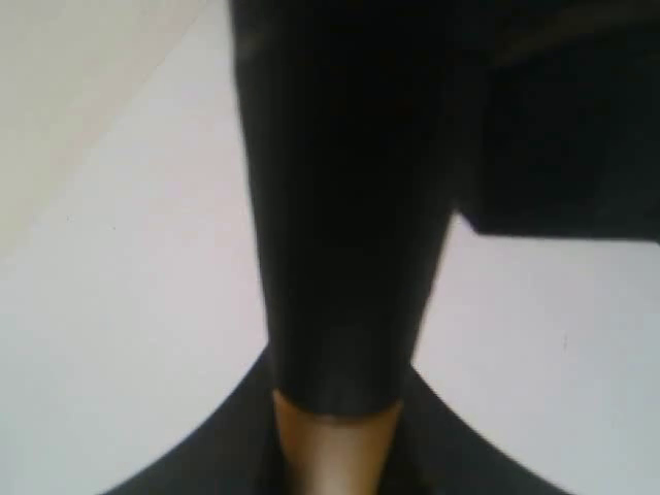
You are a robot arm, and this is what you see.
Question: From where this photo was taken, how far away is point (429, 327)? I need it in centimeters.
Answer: 49.4

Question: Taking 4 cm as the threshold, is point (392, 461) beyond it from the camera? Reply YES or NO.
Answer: YES

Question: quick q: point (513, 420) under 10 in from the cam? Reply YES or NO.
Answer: NO

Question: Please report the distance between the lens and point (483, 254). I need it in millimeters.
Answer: 491

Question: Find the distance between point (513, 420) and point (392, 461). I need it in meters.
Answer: 0.464

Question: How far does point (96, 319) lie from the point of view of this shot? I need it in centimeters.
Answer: 51.4

